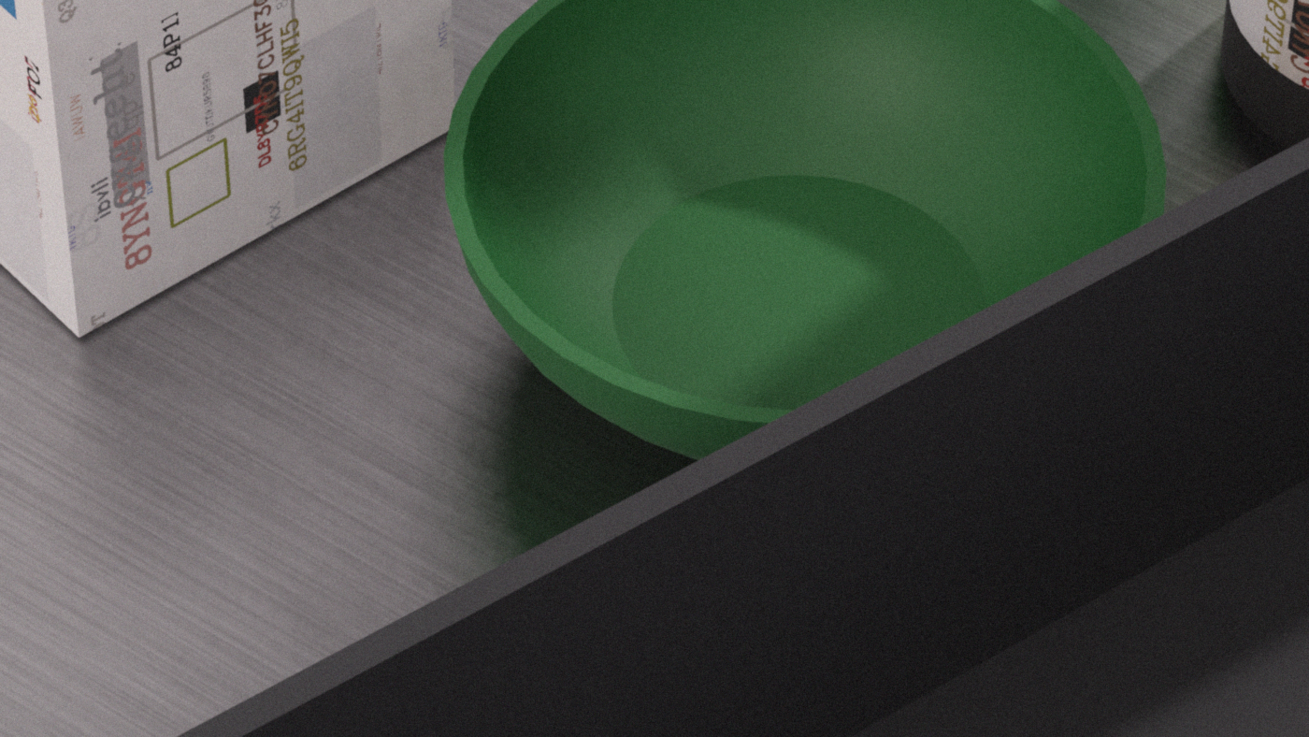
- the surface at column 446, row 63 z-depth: 83.4cm
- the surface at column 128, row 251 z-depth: 80.7cm
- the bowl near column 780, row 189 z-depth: 83.1cm
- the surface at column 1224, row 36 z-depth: 85.5cm
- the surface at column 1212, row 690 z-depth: 75.9cm
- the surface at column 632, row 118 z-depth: 82.8cm
